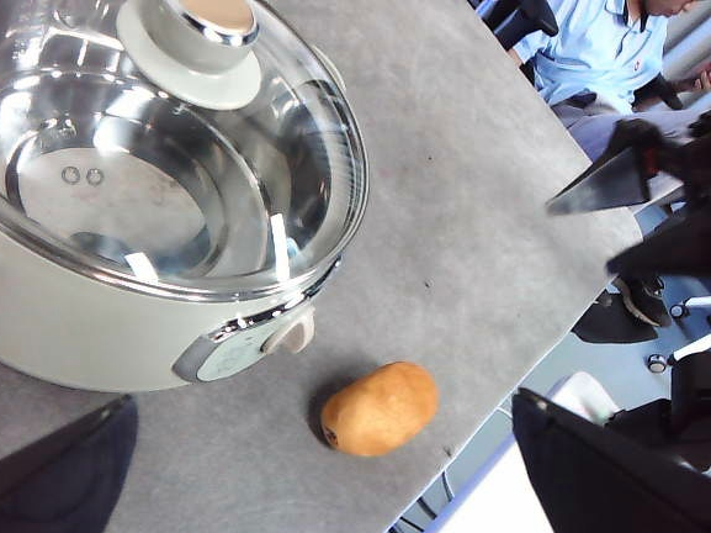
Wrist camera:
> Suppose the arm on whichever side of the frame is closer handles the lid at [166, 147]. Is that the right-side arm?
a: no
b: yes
a: no
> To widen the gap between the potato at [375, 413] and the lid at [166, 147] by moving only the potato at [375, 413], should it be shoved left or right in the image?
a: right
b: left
a: right
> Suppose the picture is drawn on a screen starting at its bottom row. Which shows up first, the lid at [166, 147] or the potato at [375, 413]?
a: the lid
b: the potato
b: the potato
